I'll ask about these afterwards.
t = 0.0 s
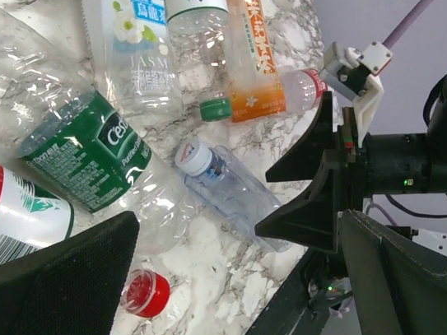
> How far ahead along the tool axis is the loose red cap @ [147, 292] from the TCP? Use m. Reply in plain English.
The approach-axis offset between the TCP and the loose red cap @ [147, 292] is 0.016 metres.
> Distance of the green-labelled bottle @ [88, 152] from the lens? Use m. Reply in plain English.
The distance from the camera to the green-labelled bottle @ [88, 152] comes out to 0.214 metres.
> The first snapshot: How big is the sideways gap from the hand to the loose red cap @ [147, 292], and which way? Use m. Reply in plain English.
The lateral shift required before the jaws line up with the loose red cap @ [147, 292] is 0.069 metres to the left.
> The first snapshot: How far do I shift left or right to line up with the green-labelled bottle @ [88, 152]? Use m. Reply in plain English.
Taken left-right from the claw, the green-labelled bottle @ [88, 152] is located 0.092 metres to the left.
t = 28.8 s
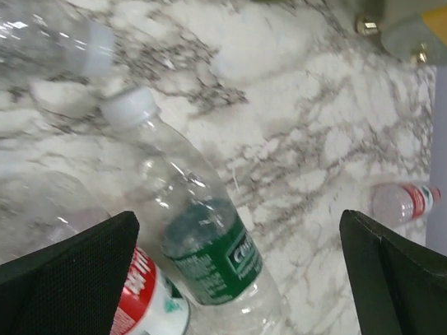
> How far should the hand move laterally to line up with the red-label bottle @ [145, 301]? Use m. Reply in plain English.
Measured left/right from the fingertips, the red-label bottle @ [145, 301] sits 0.057 metres to the left.
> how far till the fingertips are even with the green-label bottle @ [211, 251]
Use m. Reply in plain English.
To be level with the green-label bottle @ [211, 251], the gripper must still advance 0.037 metres.
